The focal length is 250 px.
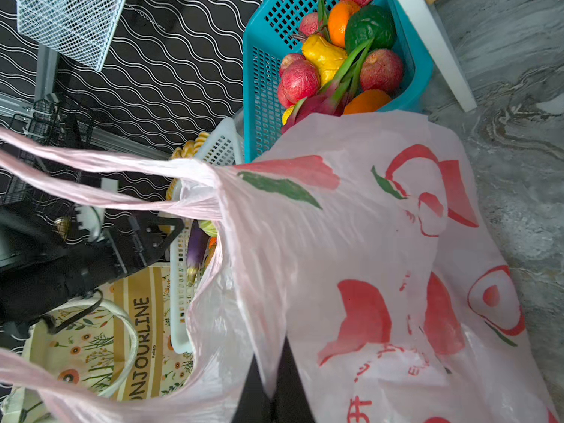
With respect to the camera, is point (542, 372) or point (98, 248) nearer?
point (542, 372)

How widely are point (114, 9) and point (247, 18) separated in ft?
0.816

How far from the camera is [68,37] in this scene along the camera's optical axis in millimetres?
353

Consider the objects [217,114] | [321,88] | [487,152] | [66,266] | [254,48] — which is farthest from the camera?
[217,114]

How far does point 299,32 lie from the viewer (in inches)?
17.74

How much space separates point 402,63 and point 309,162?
27.2 centimetres

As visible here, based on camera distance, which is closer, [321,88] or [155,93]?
[321,88]

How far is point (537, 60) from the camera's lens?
0.821ft

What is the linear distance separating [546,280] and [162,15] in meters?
0.665

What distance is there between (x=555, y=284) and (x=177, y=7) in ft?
2.121

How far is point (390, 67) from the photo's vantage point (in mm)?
315

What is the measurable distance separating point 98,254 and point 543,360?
0.466 m

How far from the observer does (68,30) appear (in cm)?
34.4

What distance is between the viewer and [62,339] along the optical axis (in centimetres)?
42.1

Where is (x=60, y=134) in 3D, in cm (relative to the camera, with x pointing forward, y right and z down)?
(58.8, -54.2, -17.8)

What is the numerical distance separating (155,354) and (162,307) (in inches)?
3.39

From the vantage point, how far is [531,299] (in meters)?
0.226

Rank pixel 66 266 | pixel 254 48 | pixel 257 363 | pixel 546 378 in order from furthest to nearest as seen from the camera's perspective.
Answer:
pixel 254 48 → pixel 66 266 → pixel 546 378 → pixel 257 363

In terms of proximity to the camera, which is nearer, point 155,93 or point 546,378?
point 546,378

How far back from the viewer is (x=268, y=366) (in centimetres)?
7.4

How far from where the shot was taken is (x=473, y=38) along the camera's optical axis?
0.962ft

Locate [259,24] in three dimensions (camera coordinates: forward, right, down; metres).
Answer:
(0.476, -0.044, -0.340)

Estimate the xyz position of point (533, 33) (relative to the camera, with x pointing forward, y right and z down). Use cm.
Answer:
(25.6, 25.1, -16.6)
